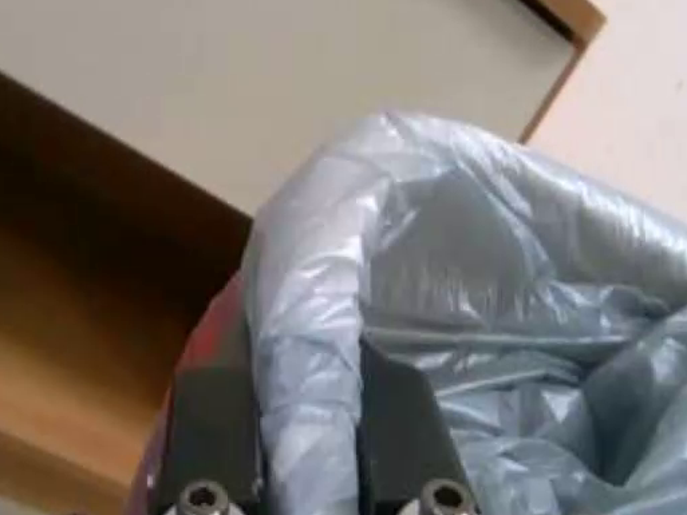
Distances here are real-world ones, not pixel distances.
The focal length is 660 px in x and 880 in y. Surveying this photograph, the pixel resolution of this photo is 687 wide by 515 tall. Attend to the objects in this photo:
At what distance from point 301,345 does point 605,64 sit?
0.76 m

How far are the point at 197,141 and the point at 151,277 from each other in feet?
1.10

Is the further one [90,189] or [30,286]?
[90,189]

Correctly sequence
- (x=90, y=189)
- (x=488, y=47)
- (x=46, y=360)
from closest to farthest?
(x=488, y=47)
(x=46, y=360)
(x=90, y=189)

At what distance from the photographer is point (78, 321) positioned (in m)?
0.56

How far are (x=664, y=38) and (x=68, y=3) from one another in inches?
26.68

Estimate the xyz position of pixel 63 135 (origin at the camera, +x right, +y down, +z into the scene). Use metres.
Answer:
(-0.291, -0.097, 0.656)

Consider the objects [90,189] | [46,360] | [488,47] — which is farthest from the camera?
[90,189]

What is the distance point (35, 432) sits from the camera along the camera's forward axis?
1.500 ft

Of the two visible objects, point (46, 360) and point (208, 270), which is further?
point (208, 270)

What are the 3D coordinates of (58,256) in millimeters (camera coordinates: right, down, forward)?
(-271, -3, 593)

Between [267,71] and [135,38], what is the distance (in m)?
0.07

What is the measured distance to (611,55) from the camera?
0.79m

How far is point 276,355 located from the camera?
10.9 centimetres

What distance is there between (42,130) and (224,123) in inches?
15.28

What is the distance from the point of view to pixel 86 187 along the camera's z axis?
68.4cm

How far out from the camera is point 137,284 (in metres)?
0.64

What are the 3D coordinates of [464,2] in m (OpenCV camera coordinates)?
(0.058, -0.095, 0.354)

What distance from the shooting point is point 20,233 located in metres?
0.58

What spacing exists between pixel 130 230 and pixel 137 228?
0.040ft

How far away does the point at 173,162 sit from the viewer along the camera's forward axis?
0.36m

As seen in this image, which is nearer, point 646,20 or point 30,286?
point 30,286

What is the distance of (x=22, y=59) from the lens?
31.7cm
